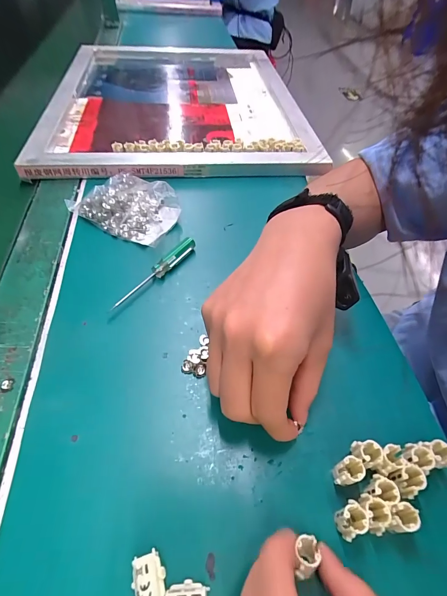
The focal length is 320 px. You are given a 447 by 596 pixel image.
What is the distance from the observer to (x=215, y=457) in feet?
0.726

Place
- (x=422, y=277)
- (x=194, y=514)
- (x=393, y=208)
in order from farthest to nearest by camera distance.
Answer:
(x=422, y=277), (x=393, y=208), (x=194, y=514)

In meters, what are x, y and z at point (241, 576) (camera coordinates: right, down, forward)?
(0.011, 0.161, 0.183)

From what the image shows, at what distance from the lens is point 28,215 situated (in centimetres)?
36.5

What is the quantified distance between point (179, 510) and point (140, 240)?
254mm

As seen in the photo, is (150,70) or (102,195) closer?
(102,195)

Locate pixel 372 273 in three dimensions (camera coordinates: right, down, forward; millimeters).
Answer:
(242, -39, 515)

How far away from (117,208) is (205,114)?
0.948 feet

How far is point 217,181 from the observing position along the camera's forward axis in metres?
0.437

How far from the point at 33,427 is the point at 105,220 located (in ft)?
0.726

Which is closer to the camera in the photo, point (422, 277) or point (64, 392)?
point (64, 392)

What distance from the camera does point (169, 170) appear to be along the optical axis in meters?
0.418

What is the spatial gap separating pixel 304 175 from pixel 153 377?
1.142 ft

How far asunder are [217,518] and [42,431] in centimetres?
13.4

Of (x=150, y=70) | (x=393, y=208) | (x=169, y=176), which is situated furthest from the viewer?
(x=150, y=70)

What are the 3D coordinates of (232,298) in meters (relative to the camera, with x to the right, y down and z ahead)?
(0.005, 0.000, 0.200)

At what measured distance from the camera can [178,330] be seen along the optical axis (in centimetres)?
28.3

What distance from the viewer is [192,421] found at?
23.5cm

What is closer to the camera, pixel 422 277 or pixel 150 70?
pixel 422 277

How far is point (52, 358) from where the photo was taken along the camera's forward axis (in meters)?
0.257

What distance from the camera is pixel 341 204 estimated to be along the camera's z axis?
249 mm

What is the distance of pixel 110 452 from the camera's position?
219 millimetres

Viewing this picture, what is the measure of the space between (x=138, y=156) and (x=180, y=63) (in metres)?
0.400
